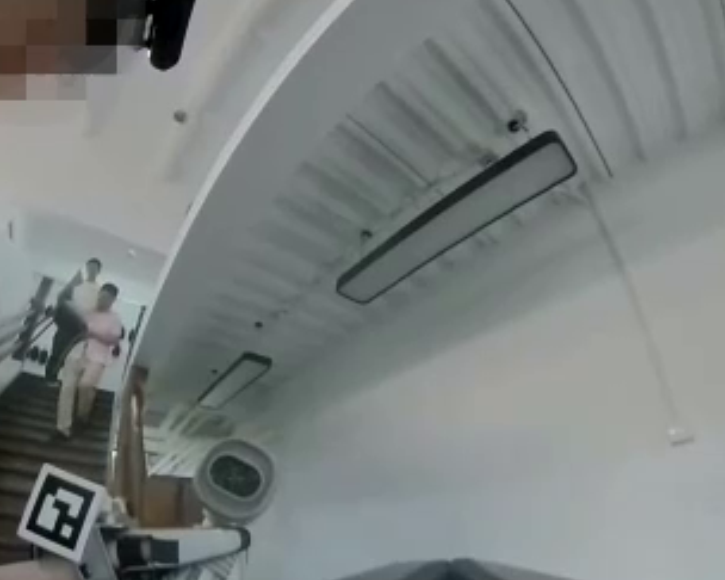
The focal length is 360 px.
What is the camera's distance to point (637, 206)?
1427 mm

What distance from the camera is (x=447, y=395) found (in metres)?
1.87

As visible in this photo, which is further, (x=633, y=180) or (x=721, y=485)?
(x=633, y=180)

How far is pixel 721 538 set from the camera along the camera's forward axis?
0.62m

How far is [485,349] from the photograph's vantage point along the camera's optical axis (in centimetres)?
179.4

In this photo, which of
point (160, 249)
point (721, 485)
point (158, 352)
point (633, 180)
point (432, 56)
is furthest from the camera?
point (160, 249)

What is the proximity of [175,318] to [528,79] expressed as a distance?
2.32 meters

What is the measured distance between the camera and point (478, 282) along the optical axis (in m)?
2.04

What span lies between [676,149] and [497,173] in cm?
106.3

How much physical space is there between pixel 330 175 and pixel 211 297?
130.9 centimetres

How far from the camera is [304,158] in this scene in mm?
1438

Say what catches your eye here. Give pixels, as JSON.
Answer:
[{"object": "stairs", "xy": [13, 454]}]

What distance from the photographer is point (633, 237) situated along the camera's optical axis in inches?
54.52

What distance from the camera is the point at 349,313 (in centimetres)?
272.5

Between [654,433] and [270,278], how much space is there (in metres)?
2.26

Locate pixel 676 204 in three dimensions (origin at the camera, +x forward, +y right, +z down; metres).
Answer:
(1.273, 1.360, -0.472)

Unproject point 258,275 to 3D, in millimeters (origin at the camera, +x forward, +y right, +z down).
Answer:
(2391, -666, -102)

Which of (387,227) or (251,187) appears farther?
(387,227)
